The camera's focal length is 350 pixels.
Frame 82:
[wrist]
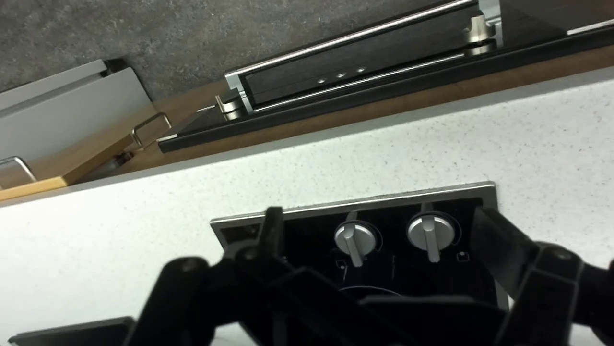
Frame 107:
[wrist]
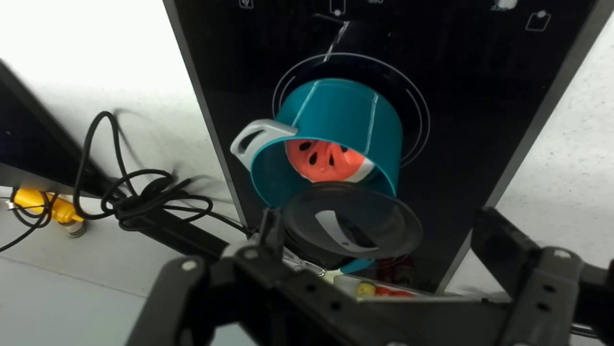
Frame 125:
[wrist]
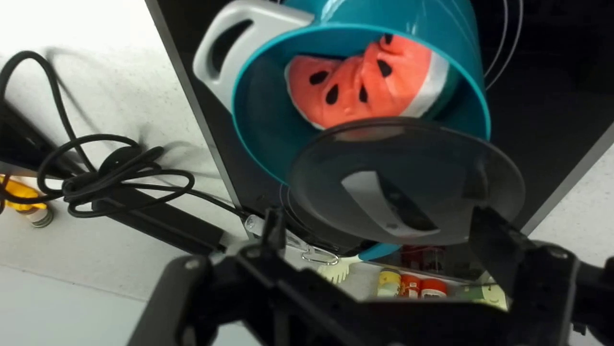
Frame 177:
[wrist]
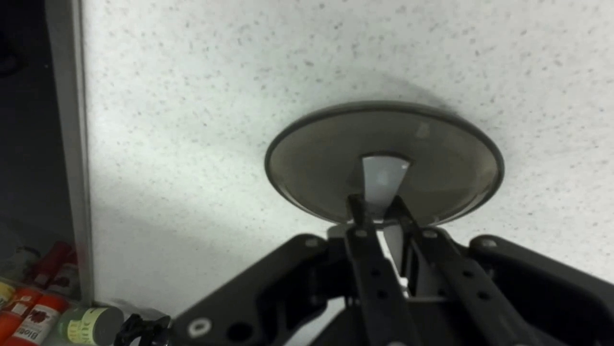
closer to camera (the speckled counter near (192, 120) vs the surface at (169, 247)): speckled counter near (192, 120)
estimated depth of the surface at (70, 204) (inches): 10.5
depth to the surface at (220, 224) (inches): 10.1
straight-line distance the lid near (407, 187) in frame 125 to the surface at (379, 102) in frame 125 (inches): 1.8
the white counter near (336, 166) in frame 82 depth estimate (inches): 13.1
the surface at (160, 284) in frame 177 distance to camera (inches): 14.3
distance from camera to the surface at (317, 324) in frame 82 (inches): 3.2
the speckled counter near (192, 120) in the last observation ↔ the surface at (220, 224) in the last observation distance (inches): 3.8
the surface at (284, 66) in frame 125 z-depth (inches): 8.2
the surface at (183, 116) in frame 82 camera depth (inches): 30.4
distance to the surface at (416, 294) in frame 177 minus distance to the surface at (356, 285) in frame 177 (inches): 1.3
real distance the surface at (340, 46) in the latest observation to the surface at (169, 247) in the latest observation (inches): 9.2
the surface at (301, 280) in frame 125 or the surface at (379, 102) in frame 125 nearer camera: surface at (301, 280) in frame 125
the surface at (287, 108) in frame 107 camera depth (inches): 10.6
